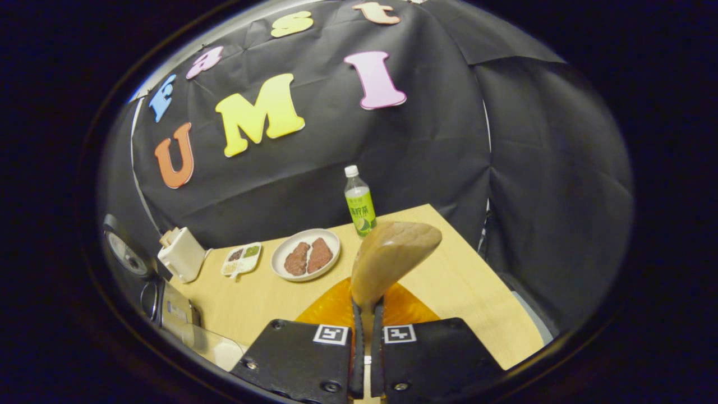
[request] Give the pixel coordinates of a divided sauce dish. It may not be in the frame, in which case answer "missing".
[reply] (242, 258)
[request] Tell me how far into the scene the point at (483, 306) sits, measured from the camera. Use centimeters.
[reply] 20.2 cm
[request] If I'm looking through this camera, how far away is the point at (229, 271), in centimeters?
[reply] 41.6 cm
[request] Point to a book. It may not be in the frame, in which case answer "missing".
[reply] missing
